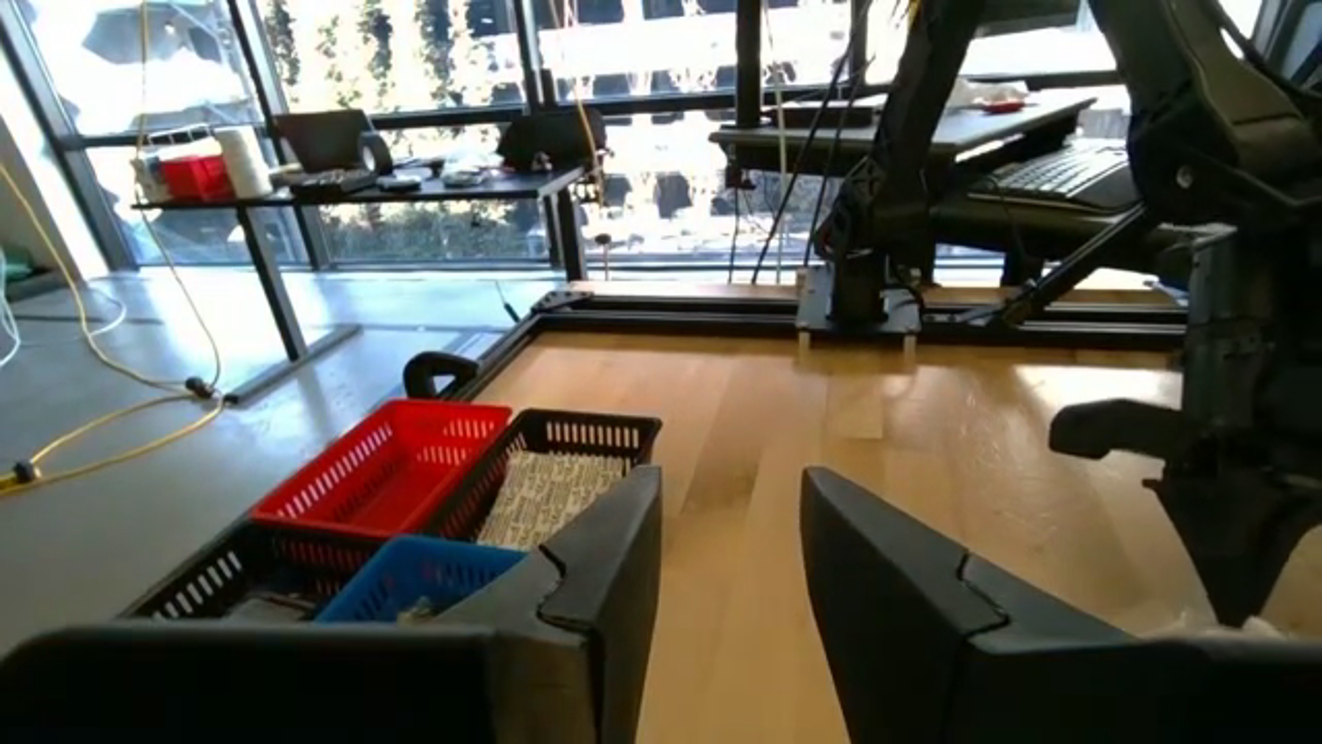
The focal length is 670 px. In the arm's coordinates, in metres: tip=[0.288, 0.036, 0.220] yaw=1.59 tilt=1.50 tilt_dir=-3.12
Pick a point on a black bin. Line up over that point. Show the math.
Black bin: pixel (550, 486)
Where the gripper would land: below the picture
Offset right in the picture ~ -0.099 m
Offset up in the picture ~ 0.298 m
Picture right, in the arm's axes = (cos(yaw), sin(yaw)) = (cos(1.59), sin(1.59)) = (-0.019, 1.000)
Picture up, in the arm's axes = (-sin(yaw), cos(yaw)) = (-1.000, -0.019)
Move = offset right * picture right + offset up * picture up = -0.099 * (-0.019, 1.000) + 0.298 * (-1.000, -0.019) = (-0.296, -0.105) m
Goal = tip + move = (0.288, 0.036) + (-0.296, -0.105) = (-0.008, -0.069) m
Length of the move = sqrt((-0.296)**2 + (-0.105)**2) = 0.314 m
Lined up before the move (within 0.02 m)? 0.314 >= 0.02, so no
